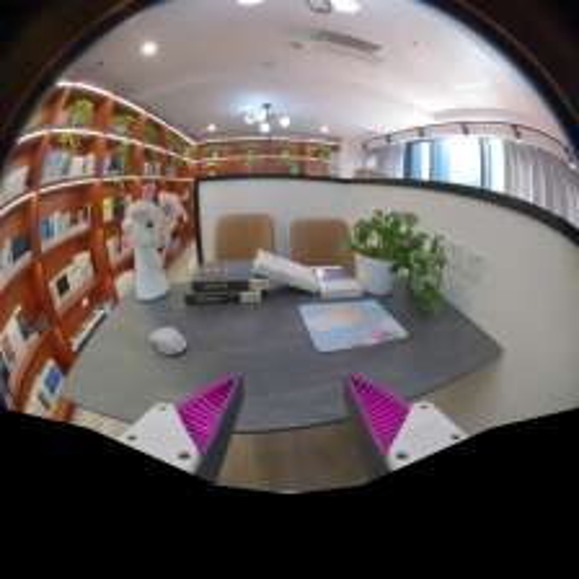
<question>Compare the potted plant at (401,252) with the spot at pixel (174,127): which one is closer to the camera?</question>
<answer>the potted plant at (401,252)</answer>
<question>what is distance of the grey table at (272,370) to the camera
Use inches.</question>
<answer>16.5 in</answer>
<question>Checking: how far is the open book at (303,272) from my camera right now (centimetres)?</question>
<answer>76.0 cm</answer>
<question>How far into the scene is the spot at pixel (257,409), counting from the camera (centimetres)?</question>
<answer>33.5 cm</answer>
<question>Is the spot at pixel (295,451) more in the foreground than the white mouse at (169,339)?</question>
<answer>no</answer>
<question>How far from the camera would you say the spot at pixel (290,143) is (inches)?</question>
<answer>164.7 in</answer>
